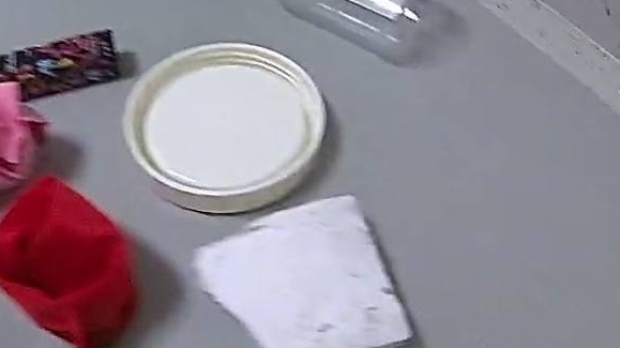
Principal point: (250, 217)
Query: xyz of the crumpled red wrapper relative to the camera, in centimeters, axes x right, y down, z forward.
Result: (-7.2, 2.8, 24.1)
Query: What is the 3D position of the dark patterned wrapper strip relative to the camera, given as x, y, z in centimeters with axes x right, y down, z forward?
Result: (-10.7, -6.8, 33.3)
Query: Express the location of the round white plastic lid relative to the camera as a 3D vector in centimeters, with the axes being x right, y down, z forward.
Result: (-1.4, -3.5, 32.0)
